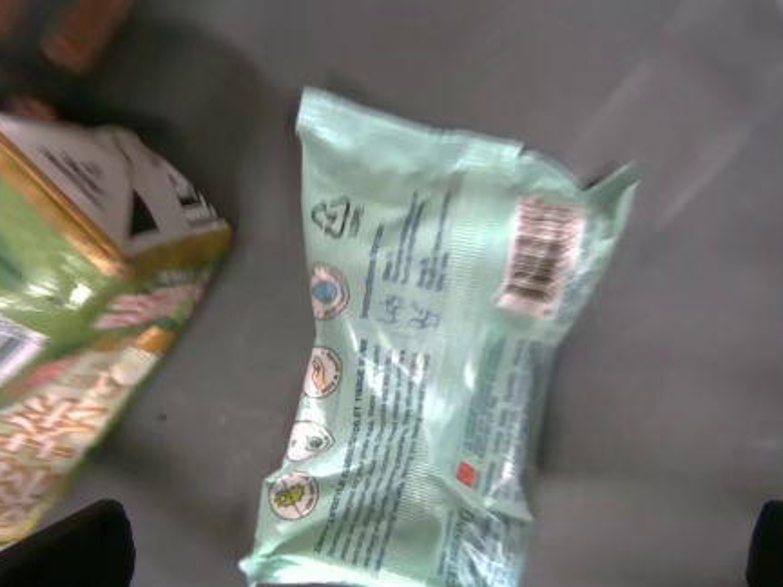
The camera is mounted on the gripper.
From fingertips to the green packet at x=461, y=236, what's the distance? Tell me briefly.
7.2 cm, roughly.
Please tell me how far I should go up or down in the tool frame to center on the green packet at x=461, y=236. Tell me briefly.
It's 3.0 cm up in the gripper's frame.
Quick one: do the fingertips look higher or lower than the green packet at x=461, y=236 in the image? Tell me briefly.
The fingertips are lower in the image.
